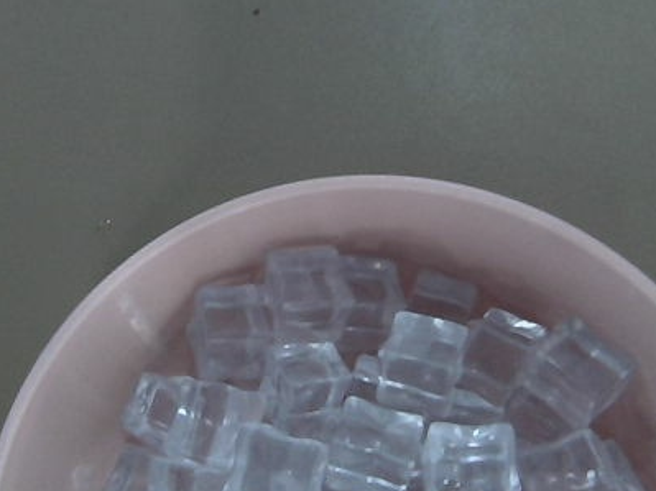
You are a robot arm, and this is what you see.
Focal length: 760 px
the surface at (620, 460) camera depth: 9 inches
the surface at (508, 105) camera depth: 12 inches
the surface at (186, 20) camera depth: 12 inches
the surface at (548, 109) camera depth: 12 inches
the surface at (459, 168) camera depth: 12 inches
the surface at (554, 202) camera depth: 12 inches
